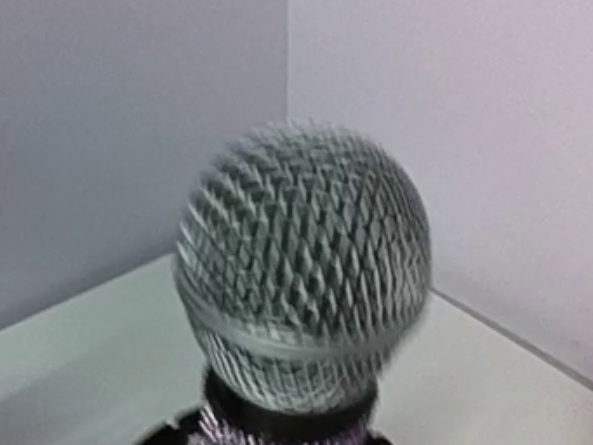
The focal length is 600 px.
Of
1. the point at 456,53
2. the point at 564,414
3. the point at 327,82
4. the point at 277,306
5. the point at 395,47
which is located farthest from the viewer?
the point at 327,82

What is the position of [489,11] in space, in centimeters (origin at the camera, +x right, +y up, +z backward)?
(16.7, 17.6, -47.0)

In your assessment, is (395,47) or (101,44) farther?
(395,47)

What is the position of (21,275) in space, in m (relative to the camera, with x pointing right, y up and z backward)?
(-0.256, -0.048, -0.516)

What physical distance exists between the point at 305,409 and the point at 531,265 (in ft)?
1.528

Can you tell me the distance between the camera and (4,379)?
1.472 feet

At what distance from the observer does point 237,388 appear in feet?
0.372

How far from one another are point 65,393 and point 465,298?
396mm

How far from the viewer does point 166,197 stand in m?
0.612

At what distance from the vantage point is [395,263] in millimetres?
101

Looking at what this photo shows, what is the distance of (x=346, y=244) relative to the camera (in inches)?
3.87

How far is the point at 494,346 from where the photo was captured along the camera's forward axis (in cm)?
52.4

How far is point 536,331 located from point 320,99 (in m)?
0.328

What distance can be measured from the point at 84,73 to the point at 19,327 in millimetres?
242

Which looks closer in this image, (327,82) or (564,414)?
(564,414)

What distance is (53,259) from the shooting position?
537 mm

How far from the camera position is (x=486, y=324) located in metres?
0.571

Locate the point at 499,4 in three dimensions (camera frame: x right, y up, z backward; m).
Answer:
(0.173, 0.179, -0.460)

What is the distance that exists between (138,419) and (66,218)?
0.687 feet

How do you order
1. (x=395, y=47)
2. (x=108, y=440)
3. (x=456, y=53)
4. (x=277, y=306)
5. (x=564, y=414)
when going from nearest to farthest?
(x=277, y=306) < (x=108, y=440) < (x=564, y=414) < (x=456, y=53) < (x=395, y=47)

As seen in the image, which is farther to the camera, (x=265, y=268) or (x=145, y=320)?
(x=145, y=320)

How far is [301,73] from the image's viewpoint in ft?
2.150

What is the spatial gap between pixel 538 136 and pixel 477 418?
235 millimetres
